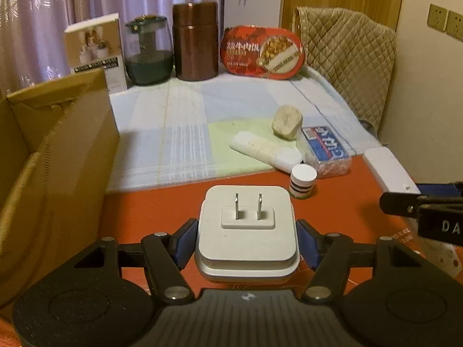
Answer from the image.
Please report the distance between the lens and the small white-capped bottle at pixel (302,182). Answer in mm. Estimated at 273 mm.
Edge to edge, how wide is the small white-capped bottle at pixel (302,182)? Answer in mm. About 30 mm.
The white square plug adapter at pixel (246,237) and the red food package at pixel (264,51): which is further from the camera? Probably the red food package.
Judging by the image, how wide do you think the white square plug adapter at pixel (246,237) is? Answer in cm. Around 5.1 cm, I'd say.
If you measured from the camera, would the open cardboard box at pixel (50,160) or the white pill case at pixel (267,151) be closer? The open cardboard box is the nearer one.
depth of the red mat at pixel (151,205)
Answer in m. Roughly 0.271 m.
